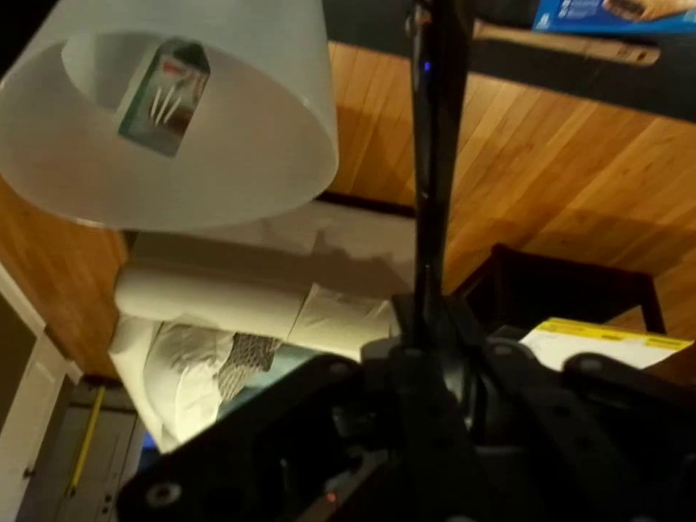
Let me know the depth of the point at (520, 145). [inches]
Roughly 65.4 in.
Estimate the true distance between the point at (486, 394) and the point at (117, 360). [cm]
My estimate is 183.7 cm.
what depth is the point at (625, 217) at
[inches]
Roughly 75.6 in.
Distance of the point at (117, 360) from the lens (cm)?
It's 174.9 cm away.
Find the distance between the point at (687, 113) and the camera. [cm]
Approximately 65.0 cm.
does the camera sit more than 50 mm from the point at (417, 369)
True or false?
true
